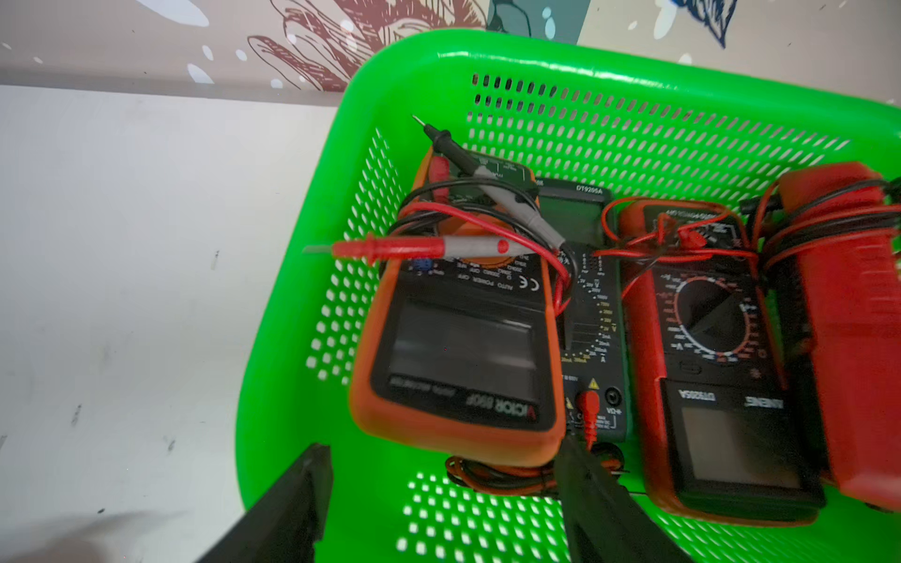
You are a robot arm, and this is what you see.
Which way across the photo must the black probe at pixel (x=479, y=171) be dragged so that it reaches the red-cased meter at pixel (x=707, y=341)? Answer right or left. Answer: right
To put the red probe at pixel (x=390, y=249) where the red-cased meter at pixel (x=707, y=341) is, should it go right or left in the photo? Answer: right
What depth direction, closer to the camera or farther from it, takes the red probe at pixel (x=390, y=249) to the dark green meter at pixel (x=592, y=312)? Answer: farther
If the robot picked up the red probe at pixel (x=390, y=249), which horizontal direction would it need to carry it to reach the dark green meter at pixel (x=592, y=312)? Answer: right
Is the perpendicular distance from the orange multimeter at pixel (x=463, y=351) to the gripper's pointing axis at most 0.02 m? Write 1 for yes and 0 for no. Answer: 1
